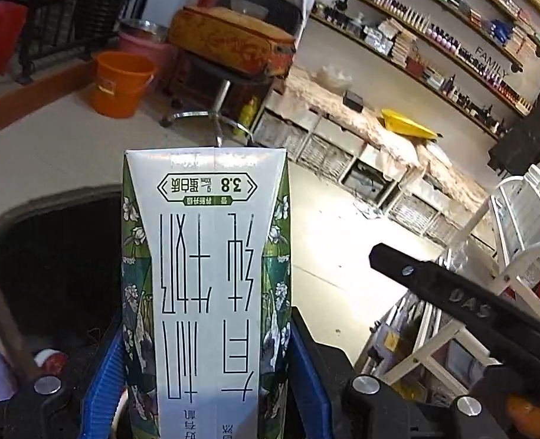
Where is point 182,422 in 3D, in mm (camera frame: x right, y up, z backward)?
(-23, -57, -88)

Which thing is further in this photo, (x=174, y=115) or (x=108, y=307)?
(x=174, y=115)

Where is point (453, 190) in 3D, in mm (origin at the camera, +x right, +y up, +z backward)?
(1034, 162, -1839)

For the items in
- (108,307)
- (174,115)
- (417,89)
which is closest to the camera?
(108,307)

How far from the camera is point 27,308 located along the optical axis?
30.4cm

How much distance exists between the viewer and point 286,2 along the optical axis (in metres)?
1.589

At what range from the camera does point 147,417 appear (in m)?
0.086

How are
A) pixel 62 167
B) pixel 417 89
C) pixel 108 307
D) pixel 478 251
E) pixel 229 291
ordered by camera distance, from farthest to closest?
pixel 417 89 → pixel 62 167 → pixel 478 251 → pixel 108 307 → pixel 229 291

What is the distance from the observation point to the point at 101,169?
123.2 cm

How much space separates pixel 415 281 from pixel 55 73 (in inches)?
66.87

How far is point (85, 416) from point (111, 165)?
4.470ft

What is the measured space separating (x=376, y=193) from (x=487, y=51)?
1127 mm

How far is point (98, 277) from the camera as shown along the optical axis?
0.374 meters

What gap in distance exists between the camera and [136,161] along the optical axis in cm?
9.3

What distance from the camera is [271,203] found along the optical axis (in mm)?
100

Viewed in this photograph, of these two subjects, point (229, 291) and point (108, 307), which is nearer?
point (229, 291)

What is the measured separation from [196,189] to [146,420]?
0.067m

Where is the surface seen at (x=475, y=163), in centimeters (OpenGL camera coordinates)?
(133.0, 35.5, -203.6)

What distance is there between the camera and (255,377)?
9.3 cm

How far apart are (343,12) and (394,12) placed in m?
0.293

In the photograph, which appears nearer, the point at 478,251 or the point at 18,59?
the point at 478,251

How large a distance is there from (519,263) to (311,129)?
1.436 m

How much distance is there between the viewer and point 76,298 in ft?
1.220
